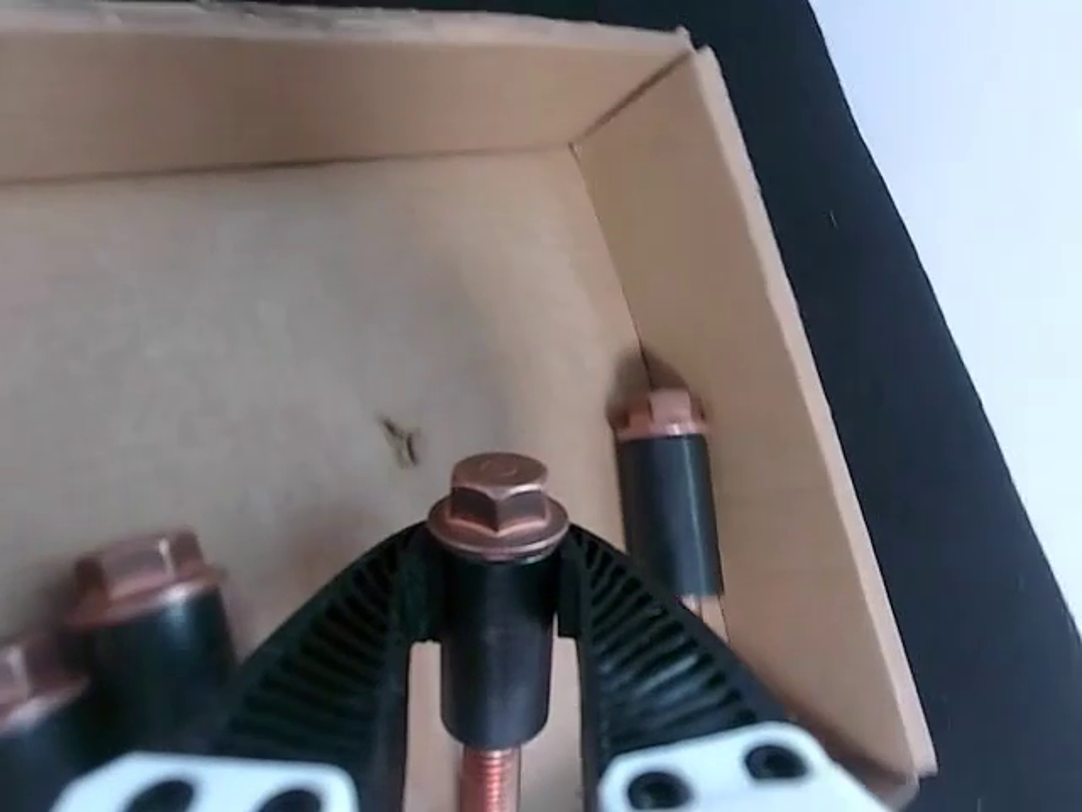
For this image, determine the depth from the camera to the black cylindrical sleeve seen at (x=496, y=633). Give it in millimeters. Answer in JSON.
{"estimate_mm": 113}

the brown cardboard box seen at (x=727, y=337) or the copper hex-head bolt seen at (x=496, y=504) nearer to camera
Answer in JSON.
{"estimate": "copper hex-head bolt"}

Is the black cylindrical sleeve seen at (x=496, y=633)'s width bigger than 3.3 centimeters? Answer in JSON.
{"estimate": false}

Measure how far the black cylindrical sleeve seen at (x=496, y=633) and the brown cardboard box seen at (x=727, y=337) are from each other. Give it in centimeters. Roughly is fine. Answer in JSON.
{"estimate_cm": 9}

